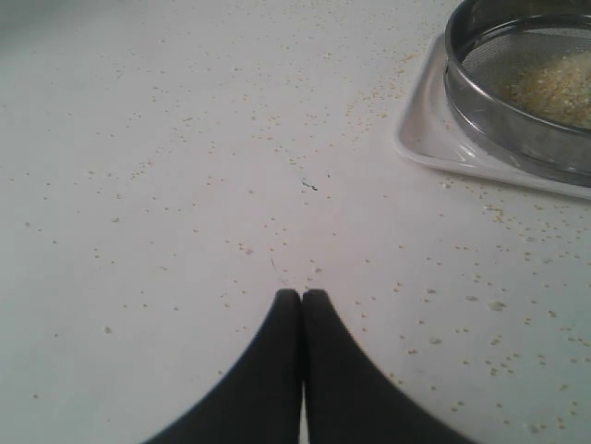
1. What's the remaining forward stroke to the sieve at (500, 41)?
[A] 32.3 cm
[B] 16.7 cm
A
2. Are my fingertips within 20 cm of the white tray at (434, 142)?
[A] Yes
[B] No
B
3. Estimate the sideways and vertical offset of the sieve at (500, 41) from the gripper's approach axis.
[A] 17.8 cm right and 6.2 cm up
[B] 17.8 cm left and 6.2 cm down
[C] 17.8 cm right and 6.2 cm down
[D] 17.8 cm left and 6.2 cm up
A
